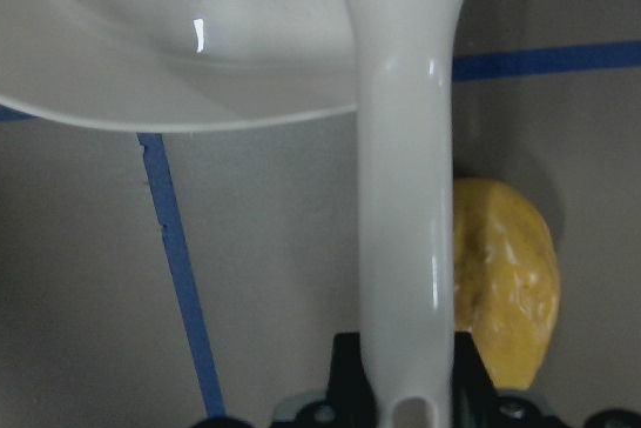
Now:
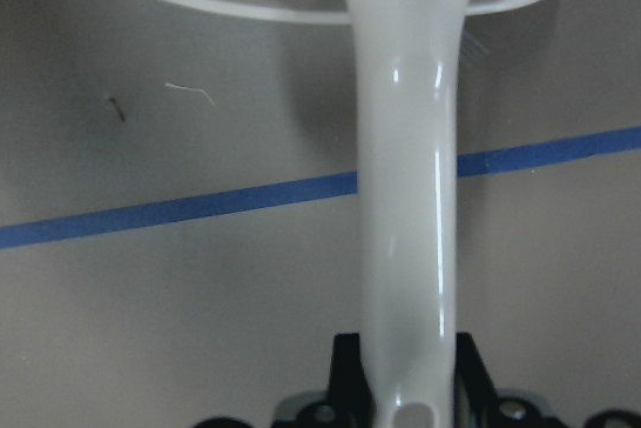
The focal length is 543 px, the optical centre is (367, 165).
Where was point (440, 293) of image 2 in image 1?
moved
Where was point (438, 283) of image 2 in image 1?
moved
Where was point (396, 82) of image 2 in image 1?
moved
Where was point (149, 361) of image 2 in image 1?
out of view
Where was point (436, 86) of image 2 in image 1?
moved
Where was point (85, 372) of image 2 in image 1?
out of view
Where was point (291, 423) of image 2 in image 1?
on the gripper
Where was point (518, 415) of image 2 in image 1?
on the gripper
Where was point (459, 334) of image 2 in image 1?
on the gripper
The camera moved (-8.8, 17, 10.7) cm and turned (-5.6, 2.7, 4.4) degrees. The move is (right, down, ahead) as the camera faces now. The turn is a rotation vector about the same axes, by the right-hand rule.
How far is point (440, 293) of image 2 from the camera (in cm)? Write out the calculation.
Same point in image 1: it moved, so can't triangulate
Estimated depth ≈ 12.8 cm
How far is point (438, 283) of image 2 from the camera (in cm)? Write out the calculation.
Same point in image 1: it moved, so can't triangulate
Estimated depth ≈ 12.8 cm
